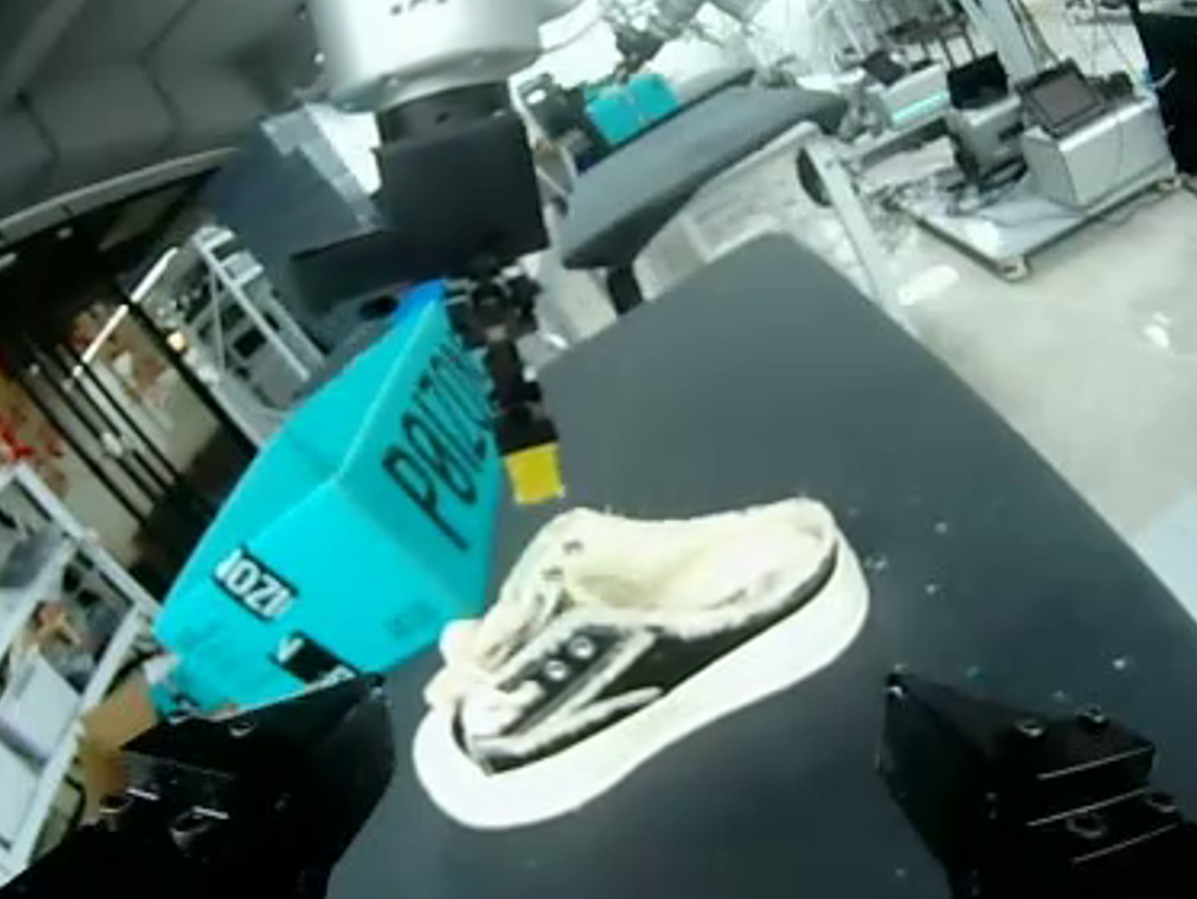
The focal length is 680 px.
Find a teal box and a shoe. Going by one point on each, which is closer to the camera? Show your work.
Teal box: pixel (344, 547), depth ≈ 45.9 cm
Shoe: pixel (630, 634), depth ≈ 27.1 cm
Compare the depths: 27.1 < 45.9
Closer: shoe
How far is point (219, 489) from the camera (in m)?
3.381
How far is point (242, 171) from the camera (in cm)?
160.9
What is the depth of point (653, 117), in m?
2.597
